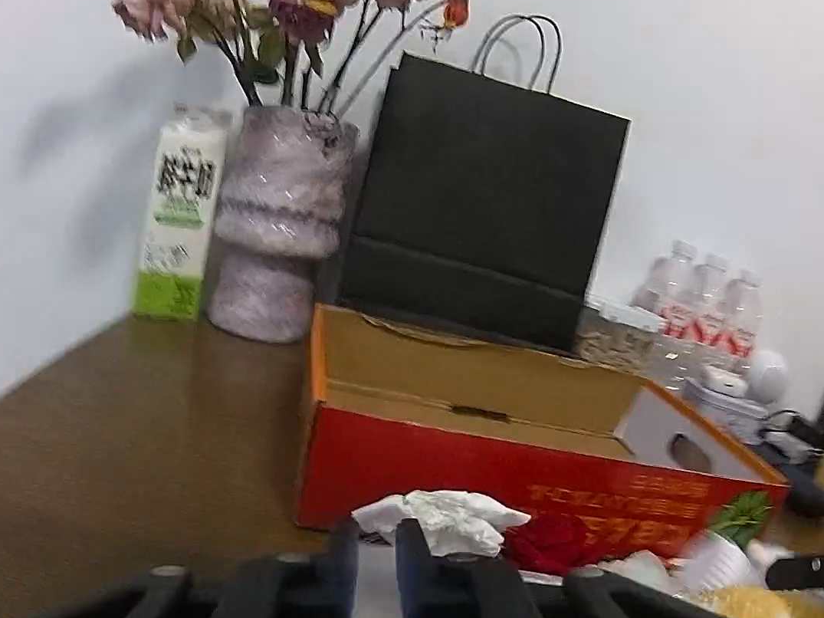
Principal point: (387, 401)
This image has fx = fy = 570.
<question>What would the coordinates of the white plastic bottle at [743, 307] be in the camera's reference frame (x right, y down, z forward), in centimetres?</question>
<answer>(50.0, -11.3, 66.7)</answer>
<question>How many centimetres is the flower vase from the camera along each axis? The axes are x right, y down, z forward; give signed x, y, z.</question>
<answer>(-9.2, -19.2, 52.3)</answer>
